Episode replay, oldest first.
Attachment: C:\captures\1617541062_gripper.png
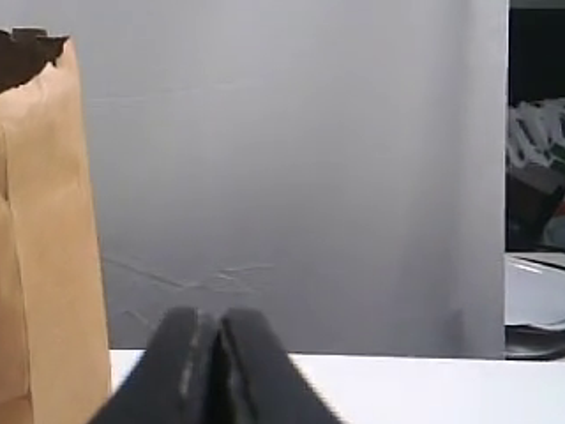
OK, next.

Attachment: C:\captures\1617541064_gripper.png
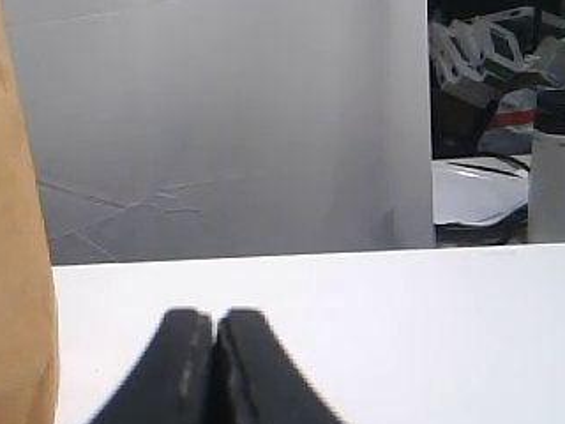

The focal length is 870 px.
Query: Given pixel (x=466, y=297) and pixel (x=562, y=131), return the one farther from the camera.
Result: Pixel (x=562, y=131) is further.
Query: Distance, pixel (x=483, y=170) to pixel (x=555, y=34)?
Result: Somewhere around 110.0 inches.
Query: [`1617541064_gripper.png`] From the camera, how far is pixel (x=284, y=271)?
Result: Looks like 27.8 inches.
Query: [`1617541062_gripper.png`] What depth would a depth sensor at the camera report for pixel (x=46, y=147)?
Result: Roughly 15.0 inches.
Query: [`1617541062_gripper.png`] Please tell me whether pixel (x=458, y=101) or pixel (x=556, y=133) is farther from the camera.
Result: Pixel (x=556, y=133) sits farther back.
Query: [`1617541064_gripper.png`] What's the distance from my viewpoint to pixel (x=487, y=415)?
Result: 20.7 inches.
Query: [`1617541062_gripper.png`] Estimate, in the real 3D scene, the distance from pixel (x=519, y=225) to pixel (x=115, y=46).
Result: The distance is about 113.6 inches.
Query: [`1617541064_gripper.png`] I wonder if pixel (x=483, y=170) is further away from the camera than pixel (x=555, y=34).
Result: Nope
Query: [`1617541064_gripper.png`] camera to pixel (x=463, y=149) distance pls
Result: Depth: 139.8 inches.
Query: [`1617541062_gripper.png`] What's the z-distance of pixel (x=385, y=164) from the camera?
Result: It's 36.3 inches away.
